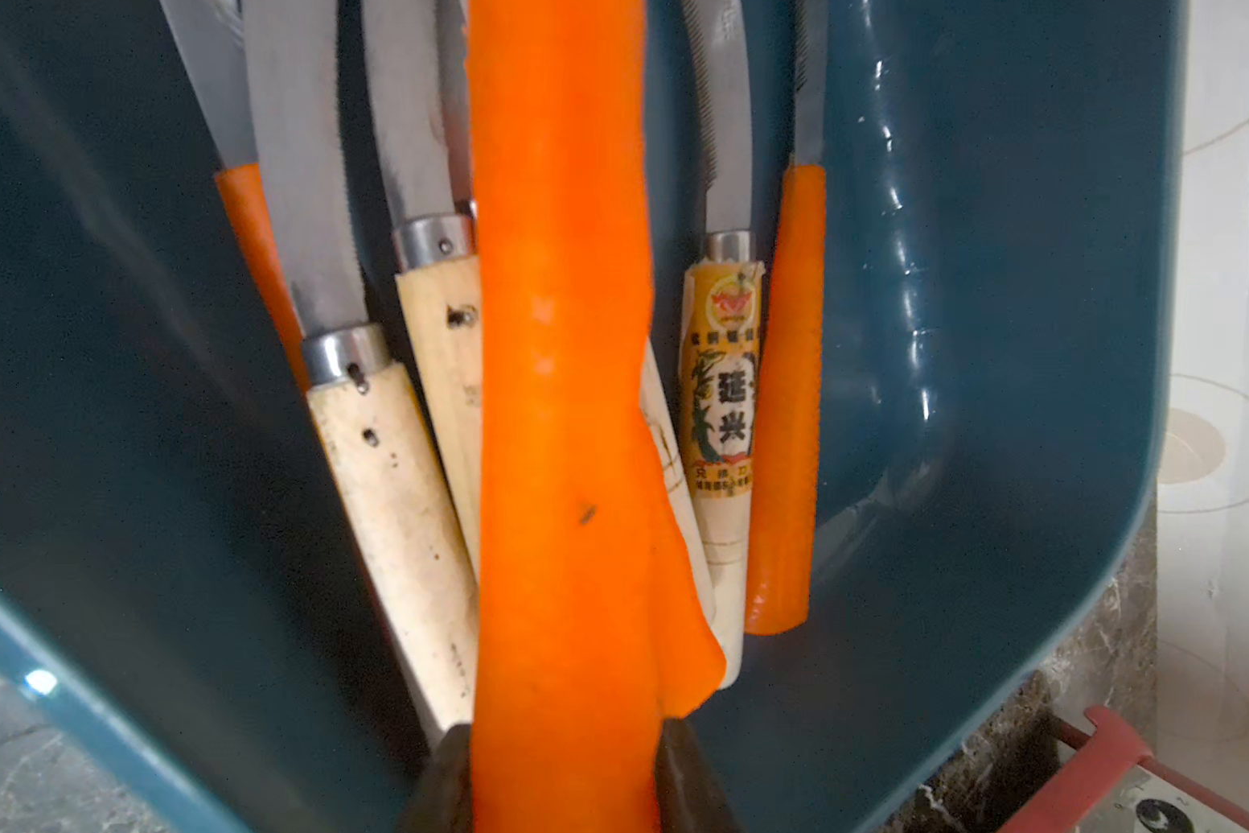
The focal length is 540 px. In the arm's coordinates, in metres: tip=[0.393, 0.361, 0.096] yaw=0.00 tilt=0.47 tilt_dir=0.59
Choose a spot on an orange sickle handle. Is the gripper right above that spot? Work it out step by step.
Orange sickle handle: at (786, 451)
Spot straight below the gripper: (570, 751)
Error right in the picture ≈ 0.099 m
Error up in the picture ≈ 0.031 m
Picture right, in the arm's axes = (cos(yaw), sin(yaw)) = (cos(0.00), sin(0.00)) = (1.000, 0.000)
Picture up, in the arm's axes = (-sin(yaw), cos(yaw)) = (0.000, 1.000)
Move = error right × picture right + error up × picture up = 0.099 × (1.000, 0.000) + 0.031 × (0.000, 1.000) = (0.099, 0.031) m
New position = tip + move = (0.393, 0.361) + (0.099, 0.031) = (0.492, 0.392) m
Distance to move = √(0.099² + 0.031²) = 0.104 m
Lined up (within 0.02 m)? 0.104 ≥ 0.02, so no
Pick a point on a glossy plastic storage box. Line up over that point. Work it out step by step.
Glossy plastic storage box: at (57, 443)
Spot straight below the gripper: (570, 751)
Error right in the picture ≈ -0.072 m
Error up in the picture ≈ 0.052 m
Picture right, in the arm's axes = (cos(yaw), sin(yaw)) = (cos(0.00), sin(0.00)) = (1.000, 0.000)
Picture up, in the arm's axes = (-sin(yaw), cos(yaw)) = (0.000, 1.000)
Move = error right × picture right + error up × picture up = -0.072 × (1.000, 0.000) + 0.052 × (0.000, 1.000) = (-0.072, 0.052) m
New position = tip + move = (0.393, 0.361) + (-0.072, 0.052) = (0.321, 0.413) m
Distance to move = √((-0.072)² + 0.052²) = 0.089 m
Lined up to begin with (within 0.02 m)? 0.089 ≥ 0.02, so no
